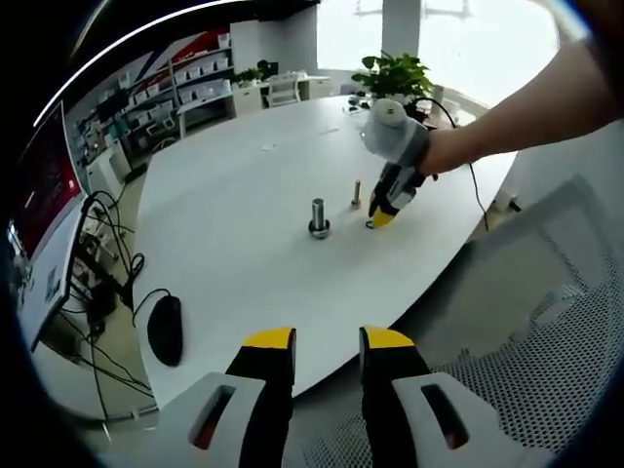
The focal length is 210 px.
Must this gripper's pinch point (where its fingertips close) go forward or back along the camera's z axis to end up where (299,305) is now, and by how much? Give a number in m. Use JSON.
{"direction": "forward", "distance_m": 0.141}

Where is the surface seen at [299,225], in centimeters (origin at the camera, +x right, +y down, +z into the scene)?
(-4.0, -1.9, 36.6)

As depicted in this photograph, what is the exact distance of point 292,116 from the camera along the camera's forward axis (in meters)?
0.859

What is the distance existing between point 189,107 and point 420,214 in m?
3.302

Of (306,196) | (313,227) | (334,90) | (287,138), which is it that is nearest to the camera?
(313,227)

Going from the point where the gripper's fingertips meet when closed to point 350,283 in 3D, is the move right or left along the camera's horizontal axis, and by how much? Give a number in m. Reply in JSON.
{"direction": "right", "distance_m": 0.043}

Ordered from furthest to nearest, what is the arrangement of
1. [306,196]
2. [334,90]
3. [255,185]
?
[334,90], [255,185], [306,196]

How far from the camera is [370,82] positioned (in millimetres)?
747

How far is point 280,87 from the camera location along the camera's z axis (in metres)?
2.553

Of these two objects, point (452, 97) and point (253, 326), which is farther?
point (452, 97)

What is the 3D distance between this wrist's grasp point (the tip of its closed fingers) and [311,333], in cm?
13.5

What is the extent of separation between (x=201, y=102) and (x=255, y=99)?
2.759ft

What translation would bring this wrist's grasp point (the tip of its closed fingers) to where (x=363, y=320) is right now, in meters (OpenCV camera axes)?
(0.056, 0.059, 0.124)

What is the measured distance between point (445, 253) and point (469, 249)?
2.46 inches

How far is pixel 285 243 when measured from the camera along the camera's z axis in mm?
338

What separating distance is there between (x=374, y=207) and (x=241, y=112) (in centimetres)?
310.3

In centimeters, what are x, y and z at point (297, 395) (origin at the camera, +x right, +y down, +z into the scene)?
(-2.8, 18.5, 18.5)

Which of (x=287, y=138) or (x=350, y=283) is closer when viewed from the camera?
(x=350, y=283)

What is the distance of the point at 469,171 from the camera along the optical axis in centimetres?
52.1

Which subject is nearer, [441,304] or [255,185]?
[441,304]

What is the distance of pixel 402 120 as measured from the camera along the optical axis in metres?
0.203

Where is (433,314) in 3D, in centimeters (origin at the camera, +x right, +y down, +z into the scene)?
(15.6, 11.0, 24.3)

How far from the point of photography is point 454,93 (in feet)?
4.916

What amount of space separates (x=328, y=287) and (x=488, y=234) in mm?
322

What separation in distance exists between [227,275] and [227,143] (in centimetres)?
60.3

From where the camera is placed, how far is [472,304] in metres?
0.230

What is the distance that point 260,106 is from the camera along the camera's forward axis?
8.496 feet
